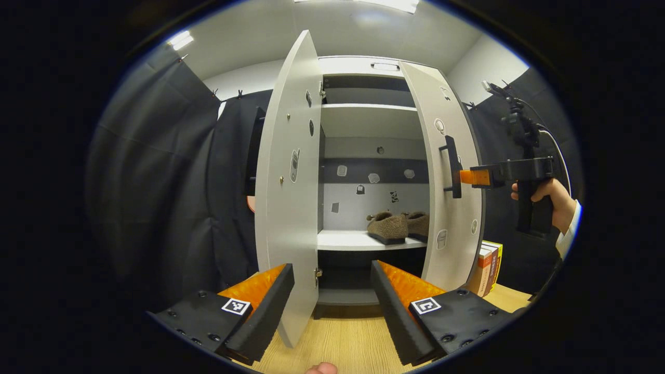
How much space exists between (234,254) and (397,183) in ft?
3.790

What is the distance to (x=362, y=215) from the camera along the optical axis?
0.777m

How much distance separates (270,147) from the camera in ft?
0.606

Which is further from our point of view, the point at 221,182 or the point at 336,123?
the point at 221,182

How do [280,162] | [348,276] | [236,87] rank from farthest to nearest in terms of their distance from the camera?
[236,87] > [348,276] > [280,162]

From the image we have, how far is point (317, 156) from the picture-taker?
46.3 centimetres

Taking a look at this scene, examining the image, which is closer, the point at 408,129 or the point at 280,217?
the point at 280,217

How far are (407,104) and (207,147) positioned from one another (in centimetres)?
124.3

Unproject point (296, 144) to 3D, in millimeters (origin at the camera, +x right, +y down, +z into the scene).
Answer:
(-64, -92, 282)

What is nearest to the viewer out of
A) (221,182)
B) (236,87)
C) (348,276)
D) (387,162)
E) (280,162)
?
(280,162)

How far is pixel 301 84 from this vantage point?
0.275m

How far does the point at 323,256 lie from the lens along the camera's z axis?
0.739m

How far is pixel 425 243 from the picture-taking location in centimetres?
42.2

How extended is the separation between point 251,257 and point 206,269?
368 millimetres

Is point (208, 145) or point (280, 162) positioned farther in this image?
point (208, 145)

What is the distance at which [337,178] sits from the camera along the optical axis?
792 mm

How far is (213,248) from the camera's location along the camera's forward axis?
2.685ft

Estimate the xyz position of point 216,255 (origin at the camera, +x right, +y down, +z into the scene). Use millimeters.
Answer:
(-767, 491, 828)

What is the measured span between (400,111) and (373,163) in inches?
12.96

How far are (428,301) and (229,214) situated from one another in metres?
1.177

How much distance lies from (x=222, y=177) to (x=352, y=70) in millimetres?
1022

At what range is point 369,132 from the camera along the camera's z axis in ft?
2.388

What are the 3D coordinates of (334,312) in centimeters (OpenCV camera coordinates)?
(1.1, 54.6, 48.6)
